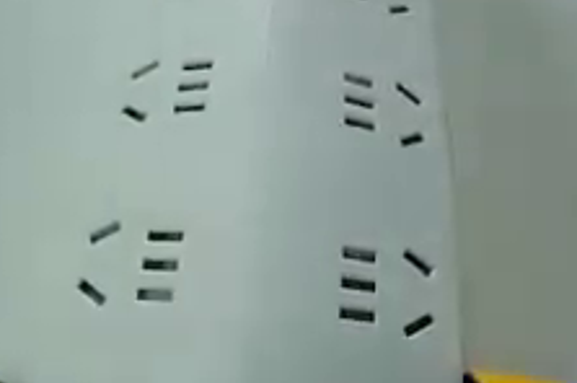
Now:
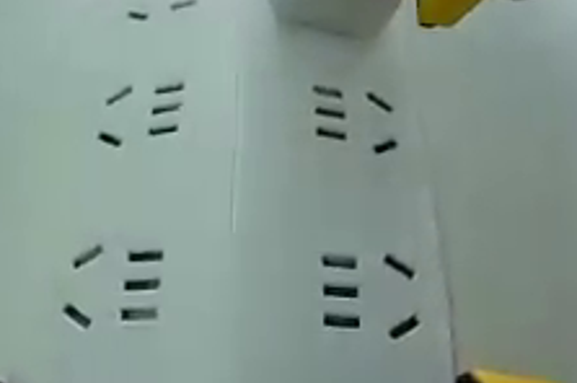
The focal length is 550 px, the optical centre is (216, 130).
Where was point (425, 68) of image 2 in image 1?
[452, 59]
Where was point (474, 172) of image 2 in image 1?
[493, 165]
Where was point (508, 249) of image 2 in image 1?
[520, 244]
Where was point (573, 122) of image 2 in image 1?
out of view
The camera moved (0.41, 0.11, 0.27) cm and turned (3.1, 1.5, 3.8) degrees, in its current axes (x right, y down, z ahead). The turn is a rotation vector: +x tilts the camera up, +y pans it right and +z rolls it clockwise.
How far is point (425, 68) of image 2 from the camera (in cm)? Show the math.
Match in image 1: (452, 59)
Lens distortion: too large to triangulate
Depth ~ 17.9 cm
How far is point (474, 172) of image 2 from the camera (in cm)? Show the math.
Match in image 1: (493, 165)
Lens distortion: too large to triangulate
Depth ~ 15.3 cm
